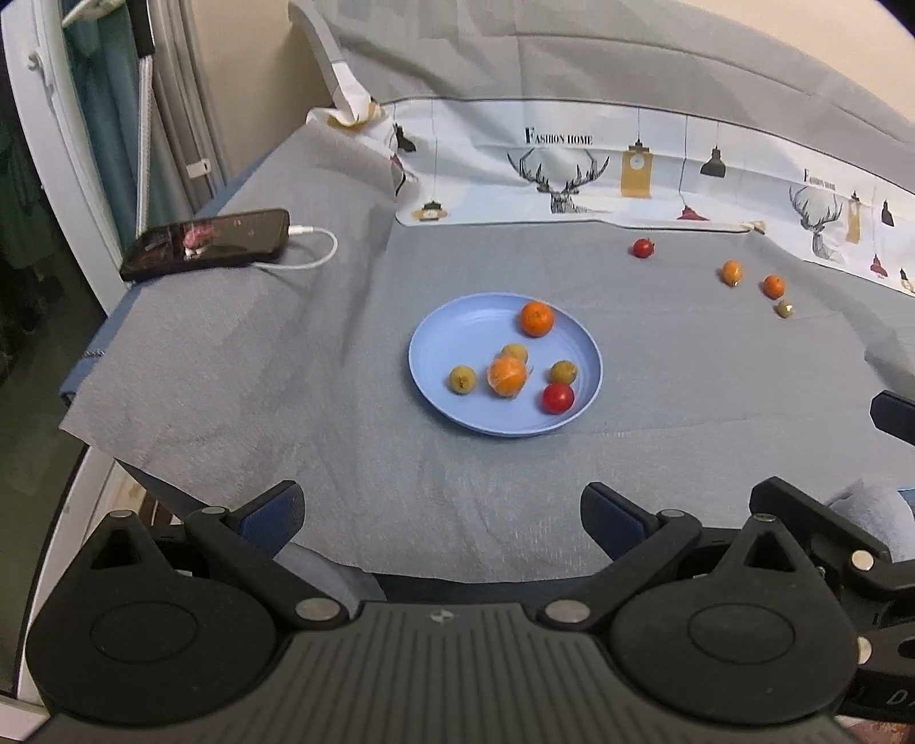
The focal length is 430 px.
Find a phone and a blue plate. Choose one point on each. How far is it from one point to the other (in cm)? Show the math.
Phone: at (243, 238), depth ≈ 32.5 cm
Blue plate: at (468, 329), depth ≈ 47.3 cm
Difference across the image ≈ 21.2 cm
Depth difference = 47.3 - 32.5 = 14.8 cm
Total distance = √(difference across the image² + depth difference²) = √(21.2² + 14.8²) = 25.9 cm
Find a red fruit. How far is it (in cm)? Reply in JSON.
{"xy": [643, 246], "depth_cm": 57.1}
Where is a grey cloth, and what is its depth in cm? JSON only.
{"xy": [233, 380], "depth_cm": 26.6}
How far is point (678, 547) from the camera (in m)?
0.076
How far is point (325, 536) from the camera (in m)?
0.283
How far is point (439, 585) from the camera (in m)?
0.310
